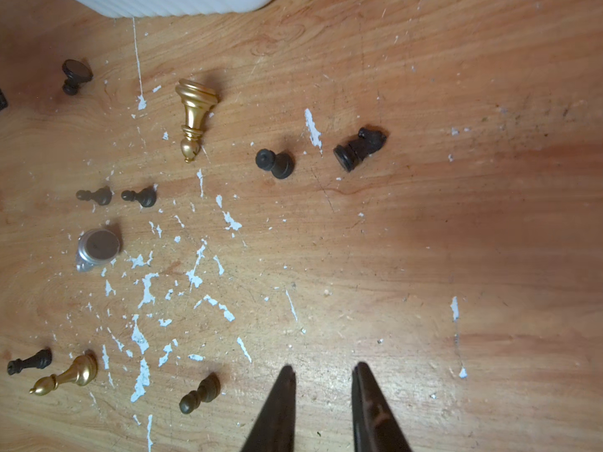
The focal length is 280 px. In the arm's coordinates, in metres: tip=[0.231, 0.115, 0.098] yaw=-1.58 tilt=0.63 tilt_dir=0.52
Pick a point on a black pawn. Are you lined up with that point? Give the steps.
Black pawn: pixel (277, 163)
Going straight down, the gripper lands at: (375, 315)
Offset right in the picture ≈ -0.062 m
Offset up in the picture ≈ 0.091 m
Picture right, in the arm's axes = (cos(yaw), sin(yaw)) = (cos(-1.58), sin(-1.58)) = (-0.009, -1.000)
Picture up, in the arm's axes = (-sin(yaw), cos(yaw)) = (1.000, -0.009)
Move = offset right × picture right + offset up × picture up = -0.062 × (-0.009, -1.000) + 0.091 × (1.000, -0.009) = (0.092, 0.061) m
Goal = tip + move = (0.231, 0.115) + (0.092, 0.061) = (0.323, 0.176) m
Length of the move = √(0.092² + 0.061²) = 0.110 m
Lined up (within 0.02 m)? 0.110 ≥ 0.02, so no
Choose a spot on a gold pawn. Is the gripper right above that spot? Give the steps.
Gold pawn: pixel (82, 372)
Going straight down, the gripper lands at: (375, 315)
Offset right in the picture ≈ -0.261 m
Offset up in the picture ≈ -0.069 m
Picture right, in the arm's axes = (cos(yaw), sin(yaw)) = (cos(-1.58), sin(-1.58)) = (-0.009, -1.000)
Picture up, in the arm's axes = (-sin(yaw), cos(yaw)) = (1.000, -0.009)
Move = offset right × picture right + offset up × picture up = -0.261 × (-0.009, -1.000) + (-0.069) × (1.000, -0.009) = (-0.067, 0.262) m
Goal = tip + move = (0.231, 0.115) + (-0.067, 0.262) = (0.164, 0.377) m
Length of the move = √((-0.067)² + 0.262²) = 0.270 m
Lined up (within 0.02 m)? 0.270 ≥ 0.02, so no
